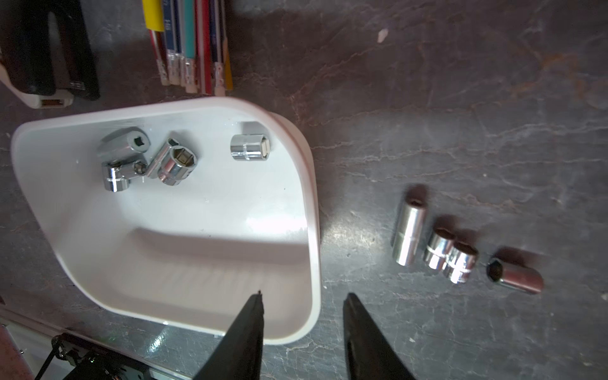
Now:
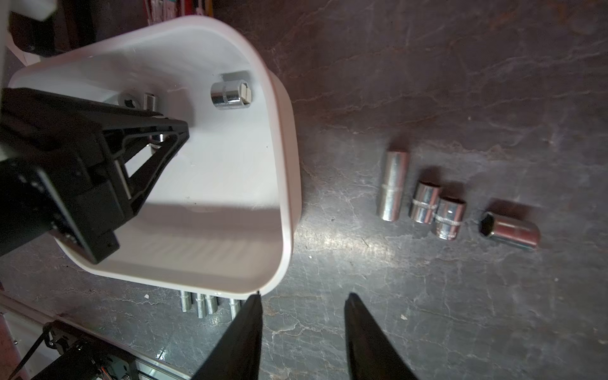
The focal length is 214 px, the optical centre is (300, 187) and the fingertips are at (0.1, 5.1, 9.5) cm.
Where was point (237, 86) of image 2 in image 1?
[258, 142]
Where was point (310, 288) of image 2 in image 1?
[324, 314]
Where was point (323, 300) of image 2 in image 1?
[336, 324]
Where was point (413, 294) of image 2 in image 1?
[421, 321]
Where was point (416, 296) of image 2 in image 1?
[424, 323]
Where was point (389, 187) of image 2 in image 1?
[405, 236]
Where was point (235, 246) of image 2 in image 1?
[255, 278]
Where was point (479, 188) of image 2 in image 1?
[489, 236]
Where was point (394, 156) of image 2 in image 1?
[412, 211]
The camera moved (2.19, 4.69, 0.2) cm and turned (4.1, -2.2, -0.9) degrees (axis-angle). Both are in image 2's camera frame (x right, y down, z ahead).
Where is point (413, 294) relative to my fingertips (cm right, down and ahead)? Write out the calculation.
Same point in image 1: (421, 321)
Lens distortion: small
Without the rotation = (421, 321) rotated by (-4.1, 2.2, 0.9) degrees = (436, 349)
Disparity in y = 349 - 294 = 55 px
Pixels from centre = 349 - 187 = 162 px
Depth = (focal length * move down - pixels from centre * move ahead) / disparity = (214 * 4.69 - 162 * 0.2) / 55 = (1003.66 - 32.4) / 55 = 971.26 / 55 = 17.7 cm
Right of the camera: about 9.4 cm
Down from the camera: about 8.2 cm
From the fingertips = (right, down, depth) - fingertips = (9.4, 8.2, 17.7) - (0.1, 5.1, 9.5) = (9.3, 3.1, 8.2) cm
Is that point where the fingertips would close? no
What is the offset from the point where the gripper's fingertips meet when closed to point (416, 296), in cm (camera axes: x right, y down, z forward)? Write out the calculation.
Same point in image 1: (424, 323)
Lens distortion: small
Without the rotation = (424, 323) rotated by (-4.1, 2.2, 0.9) degrees = (440, 351)
Disparity in y = 351 - 296 = 55 px
Pixels from centre = 351 - 187 = 164 px
Depth = (focal length * move down - pixels from centre * move ahead) / disparity = (214 * 4.69 - 164 * 0.2) / 55 = (1003.66 - 32.8) / 55 = 970.86 / 55 = 17.7 cm
Right of the camera: about 9.7 cm
Down from the camera: about 8.4 cm
From the fingertips = (right, down, depth) - fingertips = (9.7, 8.4, 17.7) - (0.1, 5.1, 9.5) = (9.6, 3.3, 8.2) cm
Is that point where the fingertips would close? no
